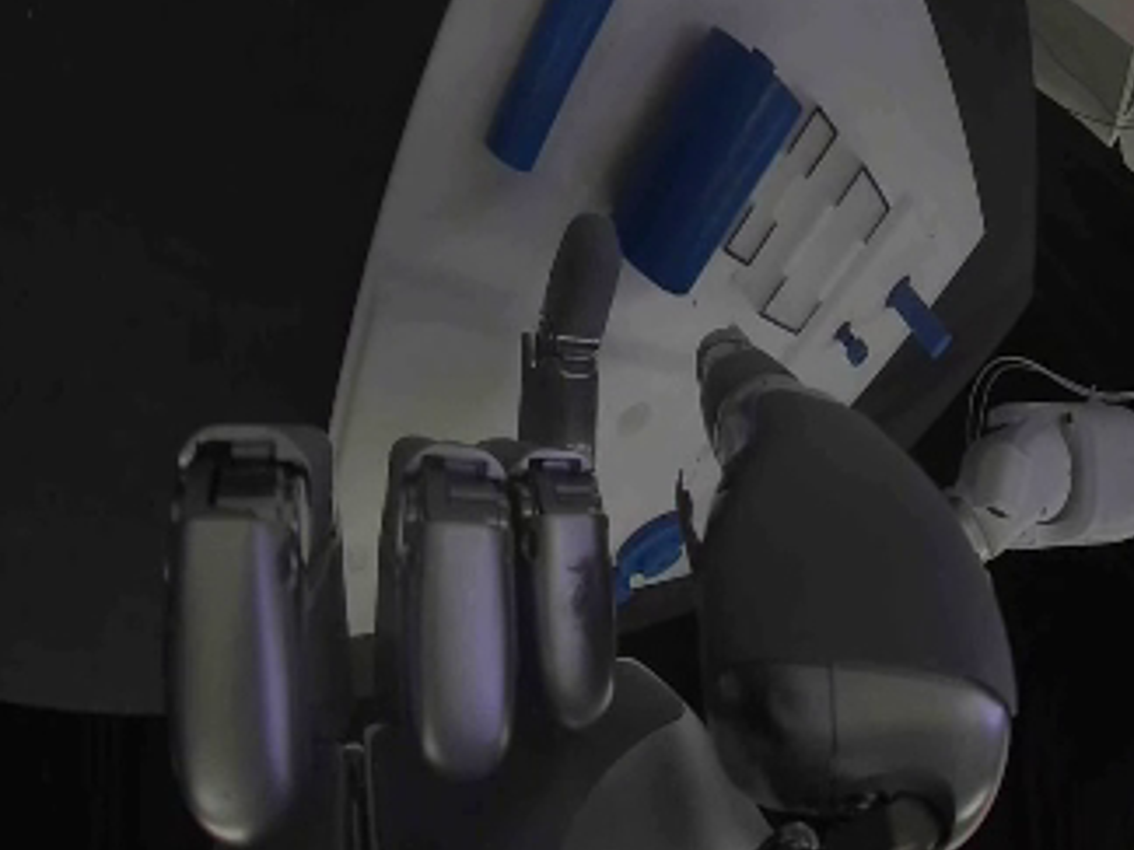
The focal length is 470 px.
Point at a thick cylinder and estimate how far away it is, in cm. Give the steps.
Location: (701, 152)
Edge pixels: (647, 131), (751, 195)
Apparent size = sqrt((751 - 647)**2 + (195 - 131)**2) = 122 px
Physical size ~ 3.3 cm
Distance = focal length * physical size / apparent size = 470 * 3.3 / 122 = 12.7 cm
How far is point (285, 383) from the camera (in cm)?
13.6
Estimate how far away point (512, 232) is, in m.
0.14
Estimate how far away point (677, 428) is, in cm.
24.7
